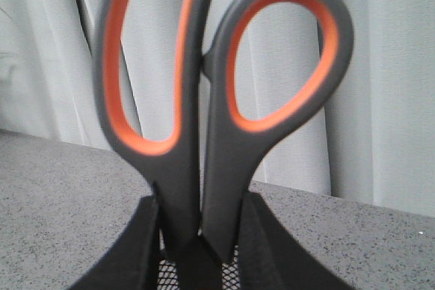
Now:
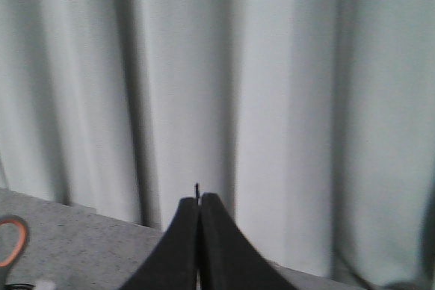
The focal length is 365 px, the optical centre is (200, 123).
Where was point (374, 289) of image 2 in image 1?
out of view
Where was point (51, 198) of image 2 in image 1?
hidden
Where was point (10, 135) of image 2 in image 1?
[150, 86]
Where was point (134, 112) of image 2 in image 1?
hidden
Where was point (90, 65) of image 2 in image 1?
out of view
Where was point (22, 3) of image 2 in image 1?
out of view
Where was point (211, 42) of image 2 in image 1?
out of view
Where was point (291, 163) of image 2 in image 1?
out of view
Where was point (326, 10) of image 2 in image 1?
out of view
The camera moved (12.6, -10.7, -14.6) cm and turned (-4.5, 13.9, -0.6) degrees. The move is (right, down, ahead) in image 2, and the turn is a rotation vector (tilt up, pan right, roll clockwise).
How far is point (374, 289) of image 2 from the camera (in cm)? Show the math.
In image 1: out of view, so can't triangulate
Depth by eye ≈ 45.1 cm
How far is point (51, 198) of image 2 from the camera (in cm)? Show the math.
In image 1: hidden, so can't triangulate
Depth by eye ≈ 62.7 cm
